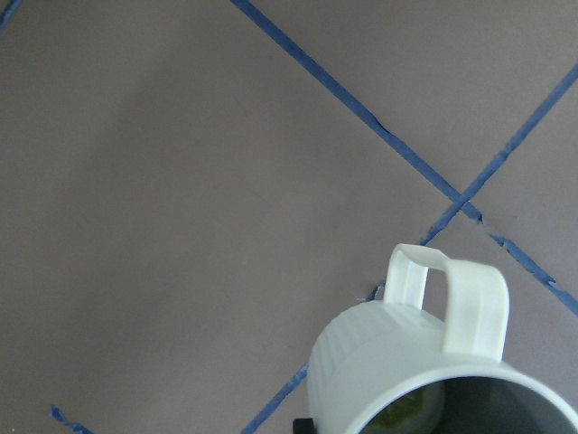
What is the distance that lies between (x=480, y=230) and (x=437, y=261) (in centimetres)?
22.7

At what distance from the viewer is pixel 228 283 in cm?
38.1

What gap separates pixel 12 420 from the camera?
393 mm

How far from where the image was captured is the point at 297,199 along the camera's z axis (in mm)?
372

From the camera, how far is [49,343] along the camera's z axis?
0.383 metres

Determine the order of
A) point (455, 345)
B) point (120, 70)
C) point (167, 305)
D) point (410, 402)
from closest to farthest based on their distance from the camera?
point (455, 345)
point (410, 402)
point (120, 70)
point (167, 305)

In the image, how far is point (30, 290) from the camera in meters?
0.375

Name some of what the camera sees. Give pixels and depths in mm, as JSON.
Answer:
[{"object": "cup", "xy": [411, 363], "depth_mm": 135}]

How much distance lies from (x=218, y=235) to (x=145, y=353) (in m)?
0.130

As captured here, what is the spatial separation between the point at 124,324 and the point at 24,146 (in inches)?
6.95

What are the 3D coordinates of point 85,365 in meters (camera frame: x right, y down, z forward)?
(-0.188, 0.135, 0.387)

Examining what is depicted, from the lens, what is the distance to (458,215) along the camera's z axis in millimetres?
381

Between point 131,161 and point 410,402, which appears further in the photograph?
point 131,161

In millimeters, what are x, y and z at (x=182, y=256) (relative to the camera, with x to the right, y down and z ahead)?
(-95, 33, 376)

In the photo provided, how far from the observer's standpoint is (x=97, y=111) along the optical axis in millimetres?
355

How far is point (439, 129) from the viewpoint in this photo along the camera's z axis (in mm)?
368

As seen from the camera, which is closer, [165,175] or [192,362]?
[165,175]

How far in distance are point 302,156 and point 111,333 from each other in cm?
23.6
